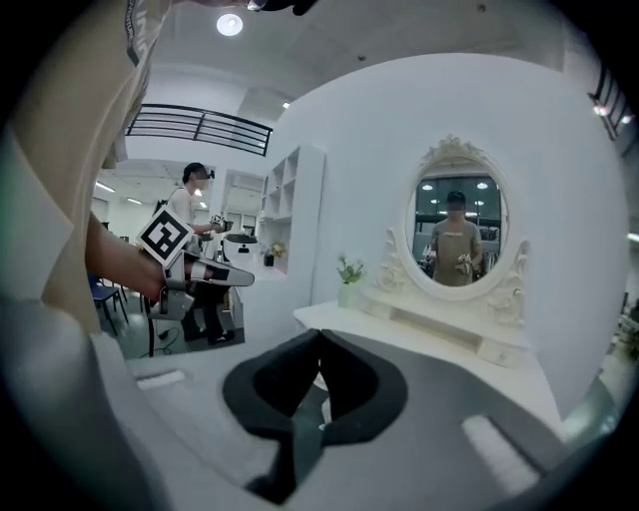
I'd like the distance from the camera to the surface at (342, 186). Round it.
Close to 1.11 metres.
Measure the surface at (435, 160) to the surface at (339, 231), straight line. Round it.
Around 0.76 metres, point to point.
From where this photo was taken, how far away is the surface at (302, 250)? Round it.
It's roughly 1.28 metres from the lens.
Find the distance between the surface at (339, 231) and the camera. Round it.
Looks like 1.12 metres.
